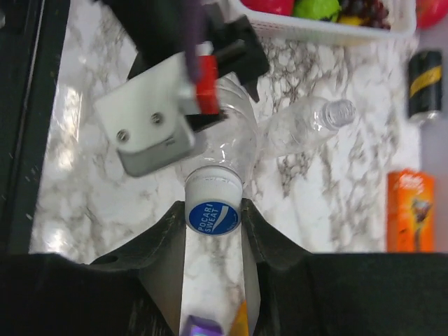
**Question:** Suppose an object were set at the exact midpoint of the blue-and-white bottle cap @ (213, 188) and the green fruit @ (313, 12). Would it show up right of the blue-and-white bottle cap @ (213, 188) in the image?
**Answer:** Yes.

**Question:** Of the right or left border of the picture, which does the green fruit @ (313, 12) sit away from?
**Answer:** Left.

